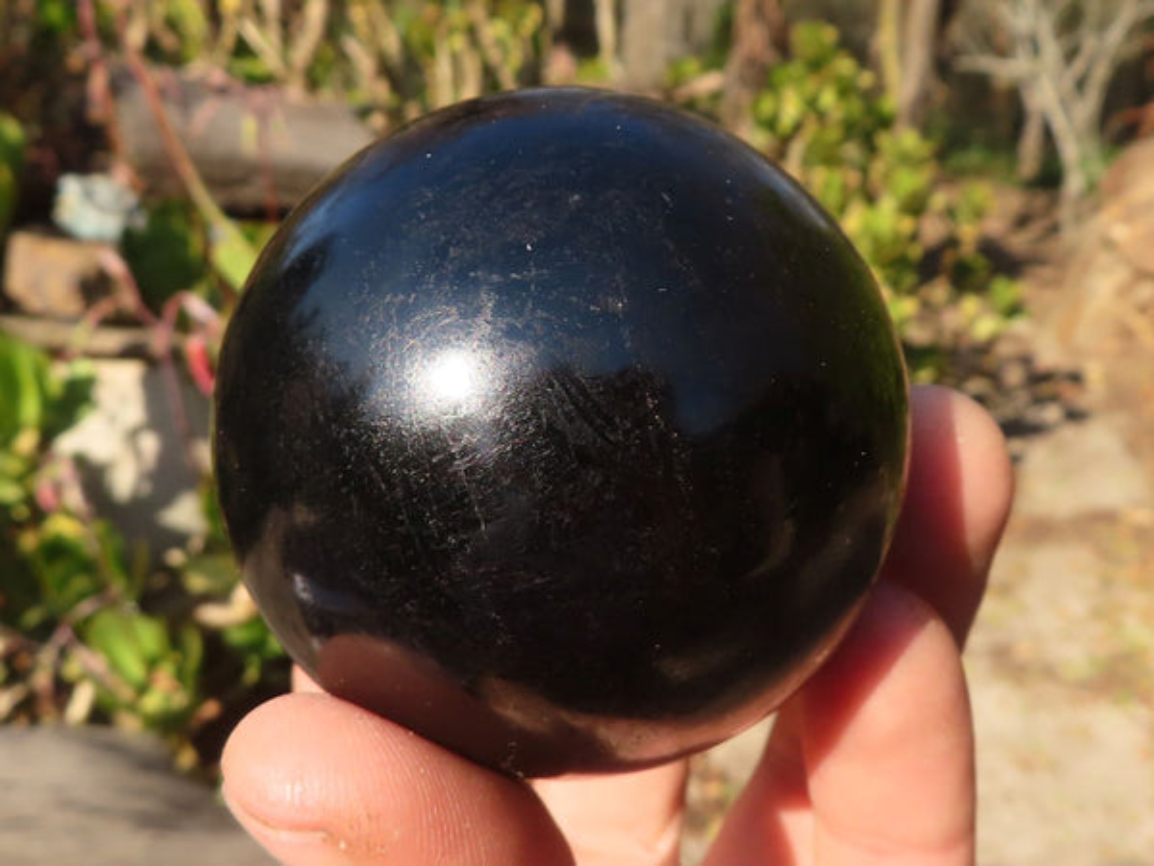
How far off is the polished black sphere at (x=562, y=430) from whoever took this picture? Answer in a sentence. Answer: The range from the camera to the polished black sphere at (x=562, y=430) is 162 millimetres.
Give me the width of the polished black sphere at (x=562, y=430), please. Answer in a sentence. Answer: The true width of the polished black sphere at (x=562, y=430) is 65 millimetres.
